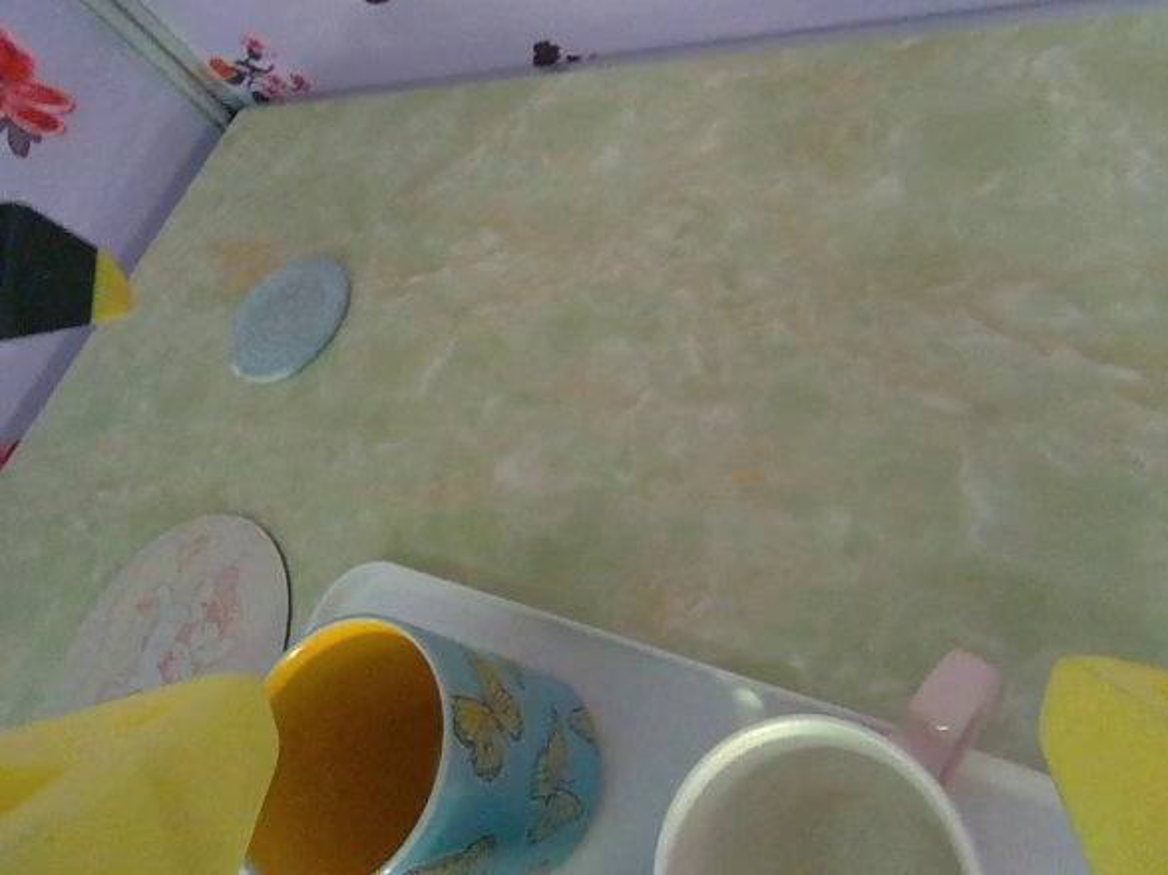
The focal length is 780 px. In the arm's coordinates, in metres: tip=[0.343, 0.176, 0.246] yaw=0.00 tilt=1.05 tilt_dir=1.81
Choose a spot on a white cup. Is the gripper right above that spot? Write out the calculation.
White cup: at (802, 794)
Spot straight below the gripper: (902, 821)
Offset right in the image ≈ -0.028 m
Offset up in the image ≈ 0.008 m
Image right, in the arm's axes = (cos(yaw), sin(yaw)) = (cos(0.00), sin(0.00)) = (1.000, 0.000)
Image up, in the arm's axes = (-sin(yaw), cos(yaw)) = (0.000, 1.000)
Move = offset right * image right + offset up * image up = -0.028 * (1.000, 0.000) + 0.008 * (0.000, 1.000) = (-0.028, 0.008) m
New position = tip + move = (0.343, 0.176) + (-0.028, 0.008) = (0.315, 0.184) m
Distance to move = sqrt((-0.028)^2 + 0.008^2) = 0.029 m
Lined up (within 0.02 m)? 0.029 >= 0.02, so no
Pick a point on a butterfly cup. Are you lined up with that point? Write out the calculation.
Butterfly cup: at (404, 710)
Spot straight below the gripper: (902, 821)
Offset right in the image ≈ -0.187 m
Offset up in the image ≈ 0.046 m
Image right, in the arm's axes = (cos(yaw), sin(yaw)) = (cos(0.00), sin(0.00)) = (1.000, 0.000)
Image up, in the arm's axes = (-sin(yaw), cos(yaw)) = (0.000, 1.000)
Move = offset right * image right + offset up * image up = -0.187 * (1.000, 0.000) + 0.046 * (0.000, 1.000) = (-0.187, 0.046) m
New position = tip + move = (0.343, 0.176) + (-0.187, 0.046) = (0.156, 0.222) m
Distance to move = sqrt((-0.187)^2 + 0.046^2) = 0.193 m
Lined up (within 0.02 m)? 0.193 >= 0.02, so no
